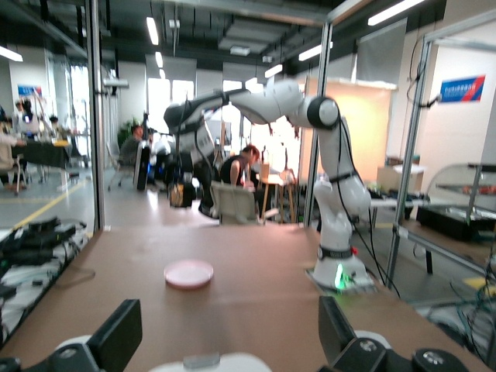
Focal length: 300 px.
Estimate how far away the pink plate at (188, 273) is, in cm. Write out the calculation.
True span ≈ 18.5 cm
Edges: (163, 274), (213, 274)
Span in the image = 213 − 163 = 50 px
Distance from the camera = focal length × true span / span in the image = 300 × 18.5 / 50 = 111.0 cm
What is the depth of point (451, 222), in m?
1.825
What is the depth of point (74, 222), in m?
1.541
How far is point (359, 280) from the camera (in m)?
1.125
